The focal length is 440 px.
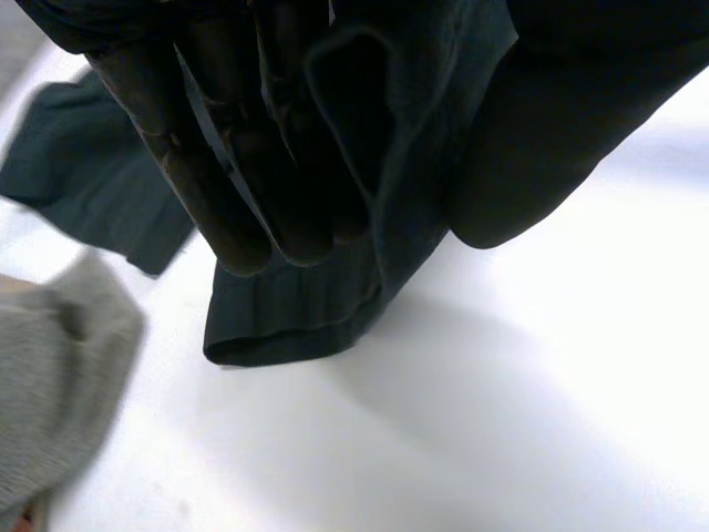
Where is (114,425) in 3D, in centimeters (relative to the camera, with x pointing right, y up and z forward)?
(-18.4, -11.9, 32.9)

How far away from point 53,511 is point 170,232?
22.8 cm

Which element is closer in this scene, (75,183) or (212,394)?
(212,394)

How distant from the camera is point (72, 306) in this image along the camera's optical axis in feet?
1.261

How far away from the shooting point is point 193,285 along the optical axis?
0.364 metres

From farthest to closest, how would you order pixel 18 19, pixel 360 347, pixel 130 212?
1. pixel 18 19
2. pixel 130 212
3. pixel 360 347

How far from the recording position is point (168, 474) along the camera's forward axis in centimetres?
30.3

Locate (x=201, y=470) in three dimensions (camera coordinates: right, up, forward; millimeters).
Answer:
(-106, -138, 297)

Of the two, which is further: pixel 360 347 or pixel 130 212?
pixel 130 212

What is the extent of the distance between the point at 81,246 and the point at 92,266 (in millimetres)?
35

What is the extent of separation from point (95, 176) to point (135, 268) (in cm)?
13.7

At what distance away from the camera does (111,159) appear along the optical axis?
45.2 cm

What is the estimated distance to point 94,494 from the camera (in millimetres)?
309

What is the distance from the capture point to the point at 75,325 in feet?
1.223

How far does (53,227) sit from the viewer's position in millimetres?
439

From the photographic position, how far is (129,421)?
326 millimetres

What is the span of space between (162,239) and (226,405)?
0.168m

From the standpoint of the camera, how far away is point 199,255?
377mm

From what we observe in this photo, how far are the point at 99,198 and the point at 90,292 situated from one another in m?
0.105

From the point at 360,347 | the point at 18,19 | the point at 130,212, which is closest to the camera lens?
the point at 360,347

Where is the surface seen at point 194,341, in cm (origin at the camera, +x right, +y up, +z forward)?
(-12.6, -5.7, 34.0)

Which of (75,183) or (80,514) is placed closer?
(80,514)

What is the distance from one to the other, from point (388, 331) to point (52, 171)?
1.300 feet
